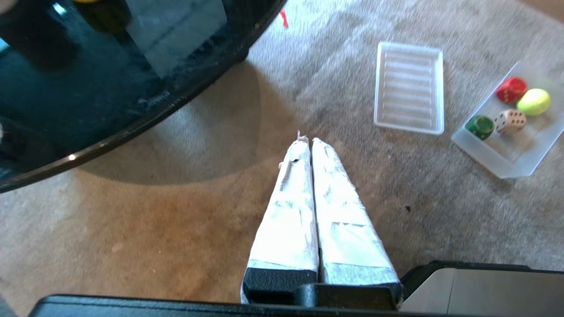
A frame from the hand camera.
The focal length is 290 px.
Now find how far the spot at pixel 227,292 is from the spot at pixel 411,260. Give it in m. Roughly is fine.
0.44 m
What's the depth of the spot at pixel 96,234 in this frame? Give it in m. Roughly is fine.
0.71 m
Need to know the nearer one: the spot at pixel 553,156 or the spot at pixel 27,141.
the spot at pixel 27,141
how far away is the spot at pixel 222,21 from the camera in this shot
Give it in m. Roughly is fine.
0.33 m
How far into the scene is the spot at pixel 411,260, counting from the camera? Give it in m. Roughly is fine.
0.68 m
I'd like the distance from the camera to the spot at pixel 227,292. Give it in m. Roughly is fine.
0.67 m
